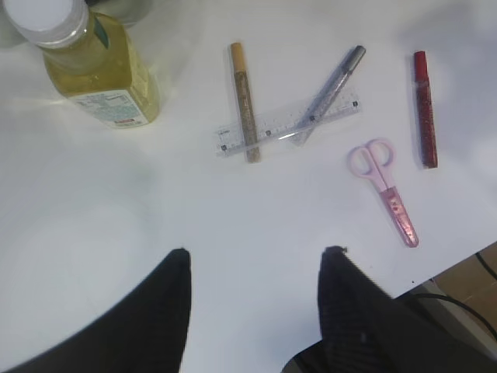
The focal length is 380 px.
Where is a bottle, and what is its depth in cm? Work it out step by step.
Pixel: (94, 65)
Endpoints: (50, 78), (124, 29)
Size in the image = √((124 - 50)² + (78 - 29)²) = 89 px
Real size ≈ 6.2 cm
Distance from the camera = focal length × real size / size in the image = 380 × 6.2 / 89 = 26.5 cm
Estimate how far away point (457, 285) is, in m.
1.126
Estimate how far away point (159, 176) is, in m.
0.402
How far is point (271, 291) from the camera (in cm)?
40.2
